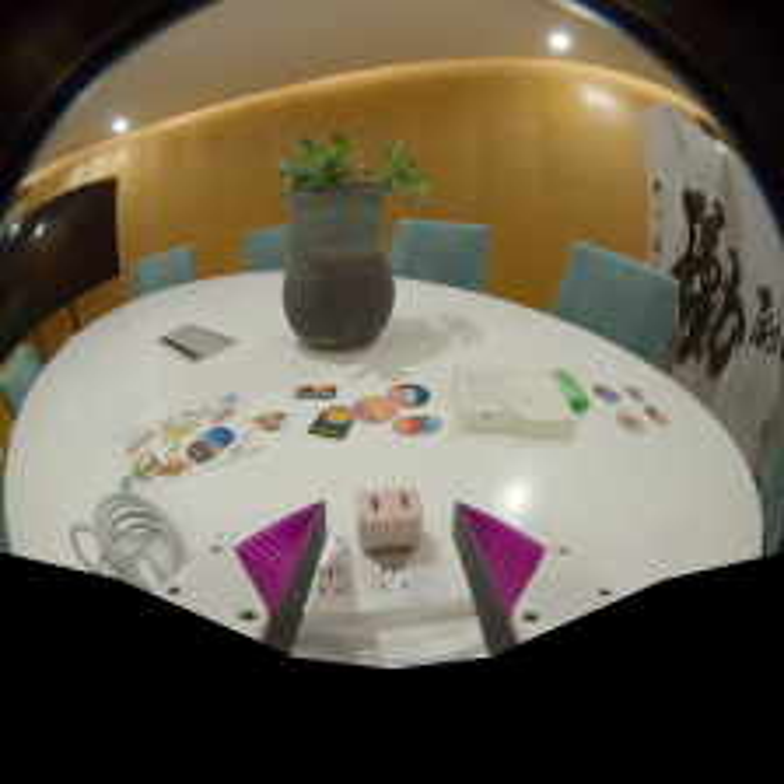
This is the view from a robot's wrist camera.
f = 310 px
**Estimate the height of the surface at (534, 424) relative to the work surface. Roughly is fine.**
Relative to the work surface, the height of the surface at (534, 424) is 2 centimetres.

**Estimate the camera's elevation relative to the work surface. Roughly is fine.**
The lens's height over the work surface is 23 centimetres.

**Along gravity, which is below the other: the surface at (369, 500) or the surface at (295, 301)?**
Of the surface at (369, 500) and the surface at (295, 301), the surface at (369, 500) is lower.

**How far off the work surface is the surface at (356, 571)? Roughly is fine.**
The surface at (356, 571) is 3 centimetres above the work surface.

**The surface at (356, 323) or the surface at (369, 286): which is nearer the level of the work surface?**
Of the surface at (356, 323) and the surface at (369, 286), the surface at (356, 323) is lower.

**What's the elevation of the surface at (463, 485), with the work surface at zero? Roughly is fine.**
The surface at (463, 485) is 0 centimetres above the work surface.

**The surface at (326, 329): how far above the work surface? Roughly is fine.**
Relative to the work surface, the height of the surface at (326, 329) is 6 centimetres.

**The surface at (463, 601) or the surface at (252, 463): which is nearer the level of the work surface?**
Of the surface at (463, 601) and the surface at (252, 463), the surface at (252, 463) is lower.

